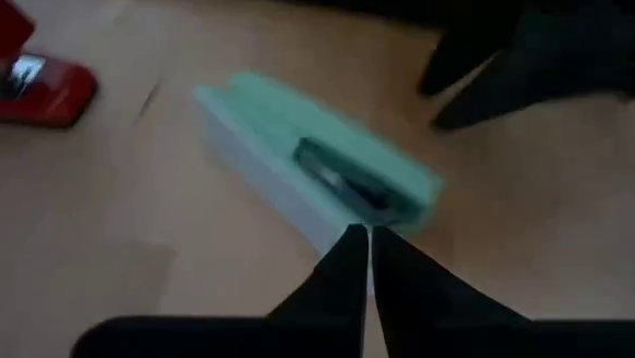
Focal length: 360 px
Q1. Quick check: how far is the point at (x=89, y=62) from the point at (x=0, y=91), in cm? Tell me briefly.
A1. About 4.9 centimetres.

Q2. Which is nearer in depth, the point at (x=605, y=226) or the point at (x=252, y=41)? Answer in a sentence.
A2. It looks like the point at (x=605, y=226) is nearer.

Q3. So how far away from us is the point at (x=0, y=91) in this picture, in cm? Answer in a sentence.
A3. It's roughly 20.8 centimetres from the lens.

Q4. Estimate the camera's range to the point at (x=40, y=7). (in cm) Answer in a sentence.
A4. I'd say 26.0 centimetres.

Q5. From where this photo was taken, how far away is the point at (x=401, y=69), in cm? Tell me briefly.
A5. 25.7 centimetres, roughly.

Q6. Find the depth of the point at (x=76, y=62). (in cm) Answer in a sentence.
A6. That's 23.2 centimetres.

Q7. Measure the straight-line distance from the point at (x=252, y=41) to the point at (x=605, y=226). (in cm) Tell me briefly.
A7. Around 25.5 centimetres.

Q8. What's the camera depth reading for the point at (x=89, y=62), in cm? Tell me briefly.
A8. 23.3 centimetres or so.

